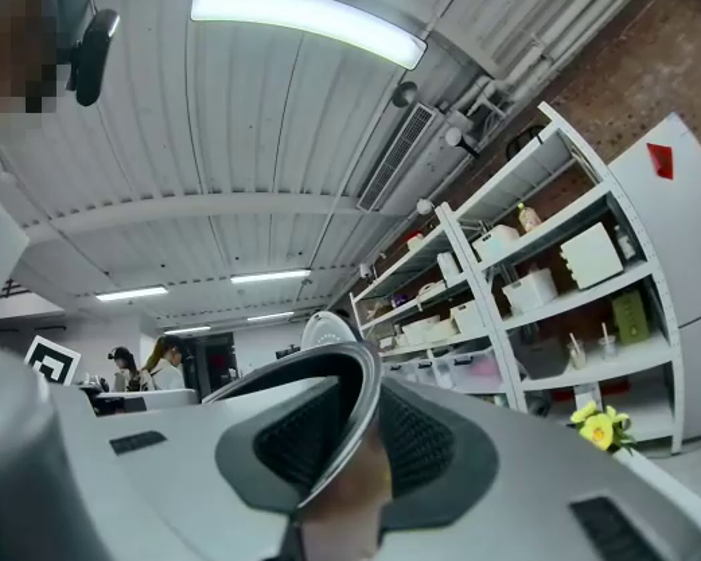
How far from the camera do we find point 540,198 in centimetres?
115.8

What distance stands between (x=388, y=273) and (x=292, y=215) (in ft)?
4.44

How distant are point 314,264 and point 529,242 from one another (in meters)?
3.35

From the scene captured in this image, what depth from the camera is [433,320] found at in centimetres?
181.4

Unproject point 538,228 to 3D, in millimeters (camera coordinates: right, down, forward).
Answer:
(1000, -282, 819)

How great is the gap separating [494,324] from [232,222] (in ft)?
8.94

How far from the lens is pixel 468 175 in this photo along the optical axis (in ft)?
5.61

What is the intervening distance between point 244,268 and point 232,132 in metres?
2.33

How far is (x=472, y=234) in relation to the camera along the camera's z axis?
165.9cm

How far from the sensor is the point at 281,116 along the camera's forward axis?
4.147 feet

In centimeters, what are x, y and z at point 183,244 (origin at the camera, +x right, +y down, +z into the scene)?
(-213.7, -46.1, 218.6)

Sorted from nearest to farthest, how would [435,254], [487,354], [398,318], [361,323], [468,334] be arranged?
[487,354] → [468,334] → [435,254] → [398,318] → [361,323]

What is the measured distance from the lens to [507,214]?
1.42 meters

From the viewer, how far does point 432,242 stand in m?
1.61

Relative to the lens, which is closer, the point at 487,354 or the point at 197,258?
the point at 487,354

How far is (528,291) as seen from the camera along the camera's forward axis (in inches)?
39.06

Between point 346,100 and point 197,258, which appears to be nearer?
point 346,100

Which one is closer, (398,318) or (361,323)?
(398,318)

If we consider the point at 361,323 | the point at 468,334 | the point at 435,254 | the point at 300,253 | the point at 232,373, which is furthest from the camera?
the point at 232,373

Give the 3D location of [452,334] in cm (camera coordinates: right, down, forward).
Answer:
(82.1, 43.6, 149.7)

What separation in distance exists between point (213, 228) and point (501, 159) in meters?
3.08

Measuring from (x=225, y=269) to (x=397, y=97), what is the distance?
3.26m

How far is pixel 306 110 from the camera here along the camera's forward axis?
127.3 cm
